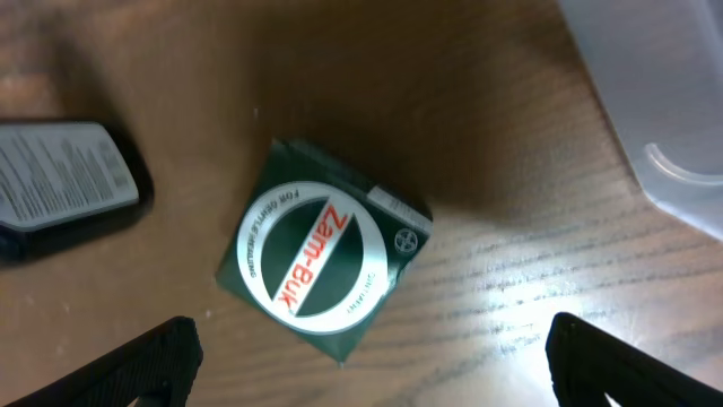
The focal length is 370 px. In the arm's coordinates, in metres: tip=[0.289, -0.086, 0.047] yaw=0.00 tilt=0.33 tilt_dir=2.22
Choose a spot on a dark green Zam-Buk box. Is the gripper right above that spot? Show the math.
Dark green Zam-Buk box: pixel (330, 239)
Spot straight below the gripper: (380, 285)
Offset right in the image ≈ -0.017 m
Offset up in the image ≈ 0.016 m
Image right, in the arm's axes = (cos(yaw), sin(yaw)) = (cos(0.00), sin(0.00)) = (1.000, 0.000)
Image up, in the arm's axes = (-sin(yaw), cos(yaw)) = (0.000, 1.000)
Move = offset right × image right + offset up × image up = -0.017 × (1.000, 0.000) + 0.016 × (0.000, 1.000) = (-0.017, 0.016) m
Goal = tip + move = (0.289, -0.086) + (-0.017, 0.016) = (0.272, -0.070) m
Length of the move = √((-0.017)² + 0.016²) = 0.023 m
Lined up (within 0.02 m)? 0.023 ≥ 0.02, so no
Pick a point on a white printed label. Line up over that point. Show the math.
White printed label: pixel (66, 179)
Spot straight below the gripper: (380, 285)
Offset right in the image ≈ -0.112 m
Offset up in the image ≈ 0.035 m
Image right, in the arm's axes = (cos(yaw), sin(yaw)) = (cos(0.00), sin(0.00)) = (1.000, 0.000)
Image up, in the arm's axes = (-sin(yaw), cos(yaw)) = (0.000, 1.000)
Move = offset right × image right + offset up × image up = -0.112 × (1.000, 0.000) + 0.035 × (0.000, 1.000) = (-0.112, 0.035) m
Goal = tip + move = (0.289, -0.086) + (-0.112, 0.035) = (0.177, -0.051) m
Length of the move = √((-0.112)² + 0.035²) = 0.117 m
Lined up to begin with (within 0.02 m)? 0.117 ≥ 0.02, so no
